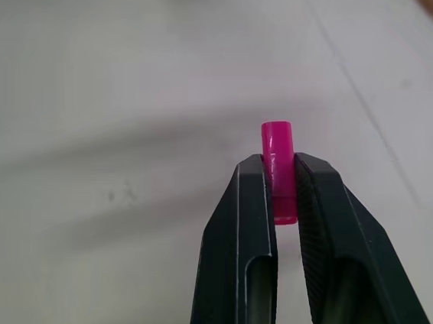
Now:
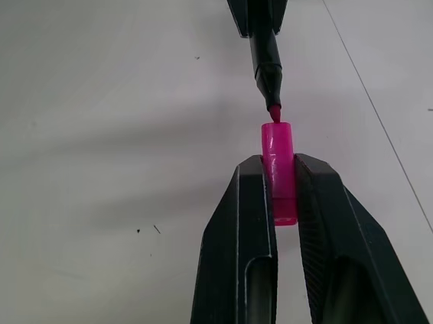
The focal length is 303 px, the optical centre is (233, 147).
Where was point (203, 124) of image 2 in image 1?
[173, 85]
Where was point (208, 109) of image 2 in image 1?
[178, 71]
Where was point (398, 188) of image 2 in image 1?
[373, 147]
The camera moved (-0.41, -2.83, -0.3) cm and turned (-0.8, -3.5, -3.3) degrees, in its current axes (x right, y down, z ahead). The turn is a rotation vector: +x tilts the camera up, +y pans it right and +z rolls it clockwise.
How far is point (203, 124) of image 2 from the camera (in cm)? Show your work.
In image 1: (173, 85)
Lens distortion: small
With the camera's turn undone = (173, 85) rotated by (0.8, 3.5, 3.3) degrees = (196, 78)
Disparity in y = 78 − 124 = -46 px
Pixels from centre = 78 − 147 = -69 px
Depth = (focal length × move down − pixels from centre × move ahead) / disparity = (303 × (-2.83) − (-69) × (-0.3)) / (-46) = (-857.49 − 20.7) / (-46) = -878.19 / (-46) = 19.1 cm
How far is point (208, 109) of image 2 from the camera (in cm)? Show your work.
In image 1: (178, 71)
Lens distortion: small
With the camera's turn undone = (178, 71) rotated by (0.8, 3.5, 3.3) degrees = (201, 65)
Disparity in y = 65 − 109 = -44 px
Pixels from centre = 65 − 147 = -82 px
Depth = (focal length × move down − pixels from centre × move ahead) / disparity = (303 × (-2.83) − (-82) × (-0.3)) / (-44) = (-857.49 − 24.6) / (-44) = -882.09 / (-44) = 20.0 cm
